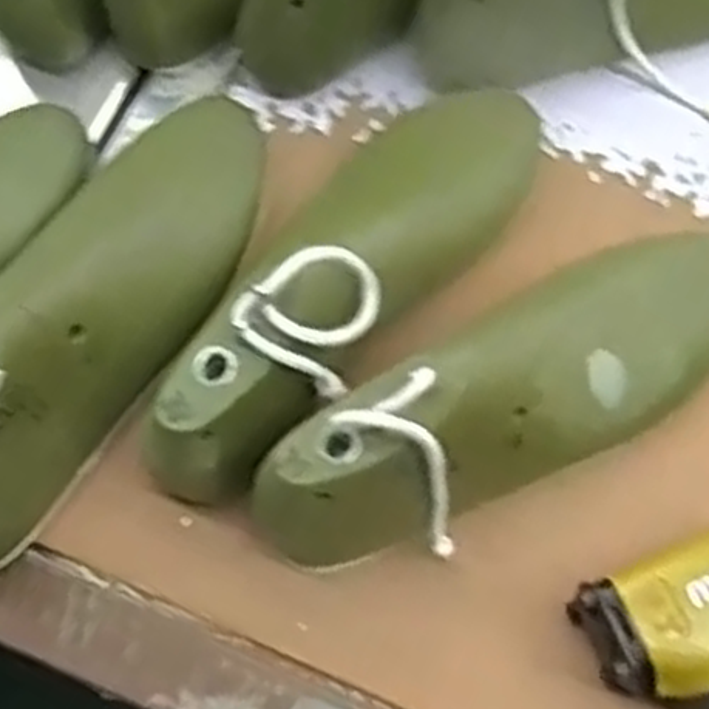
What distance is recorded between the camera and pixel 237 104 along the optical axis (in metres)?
0.593

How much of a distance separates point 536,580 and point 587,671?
4.4cm

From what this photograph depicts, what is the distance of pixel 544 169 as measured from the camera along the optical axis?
59.3 centimetres

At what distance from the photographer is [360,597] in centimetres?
52.3

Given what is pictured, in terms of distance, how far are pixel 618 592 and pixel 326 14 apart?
307mm

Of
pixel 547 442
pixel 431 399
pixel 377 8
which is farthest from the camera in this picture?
pixel 377 8

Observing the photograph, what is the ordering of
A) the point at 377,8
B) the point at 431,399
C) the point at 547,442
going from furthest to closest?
the point at 377,8, the point at 547,442, the point at 431,399

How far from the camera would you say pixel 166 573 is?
0.541 m

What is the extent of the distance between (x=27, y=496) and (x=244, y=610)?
0.362 ft

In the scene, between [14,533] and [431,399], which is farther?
[14,533]

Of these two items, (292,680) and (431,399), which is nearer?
(431,399)

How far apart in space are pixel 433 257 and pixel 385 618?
0.174 meters

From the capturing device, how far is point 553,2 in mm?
569

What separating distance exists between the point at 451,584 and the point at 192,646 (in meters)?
0.119

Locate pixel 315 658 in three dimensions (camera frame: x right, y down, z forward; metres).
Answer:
(-0.017, 0.136, 0.521)

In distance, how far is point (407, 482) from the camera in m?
0.476

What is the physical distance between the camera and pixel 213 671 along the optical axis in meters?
0.516

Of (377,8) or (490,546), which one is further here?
(377,8)

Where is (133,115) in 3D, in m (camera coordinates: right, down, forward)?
(-0.119, -0.129, 0.619)

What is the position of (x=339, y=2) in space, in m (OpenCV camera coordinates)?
(-0.008, -0.175, 0.564)

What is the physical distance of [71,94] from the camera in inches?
25.35

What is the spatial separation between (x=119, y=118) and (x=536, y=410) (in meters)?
0.285

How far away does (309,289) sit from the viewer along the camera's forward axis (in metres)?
0.476
